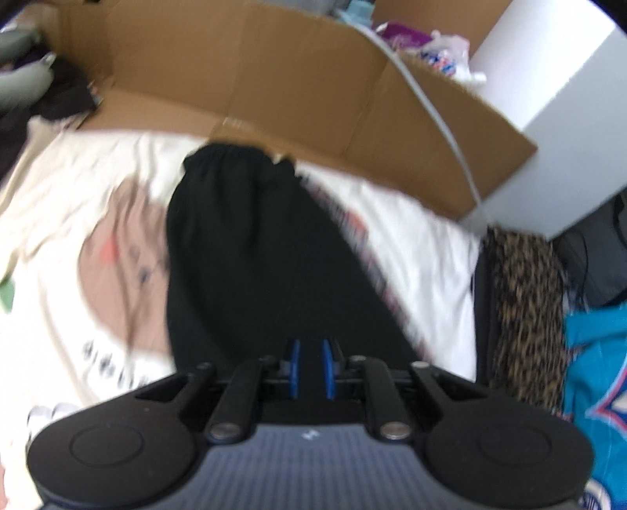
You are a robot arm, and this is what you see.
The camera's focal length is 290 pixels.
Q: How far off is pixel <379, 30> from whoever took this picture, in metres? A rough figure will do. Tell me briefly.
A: Close to 0.27 metres.
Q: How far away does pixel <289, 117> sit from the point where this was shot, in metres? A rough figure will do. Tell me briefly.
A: I'd say 0.39 metres.
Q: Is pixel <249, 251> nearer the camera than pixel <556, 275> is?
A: Yes
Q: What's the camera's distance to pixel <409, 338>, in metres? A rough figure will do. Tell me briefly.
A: Close to 0.32 metres.
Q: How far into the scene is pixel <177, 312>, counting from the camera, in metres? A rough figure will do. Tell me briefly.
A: 0.26 metres, roughly.
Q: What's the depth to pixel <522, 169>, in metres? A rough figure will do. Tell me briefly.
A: 0.32 metres or so.
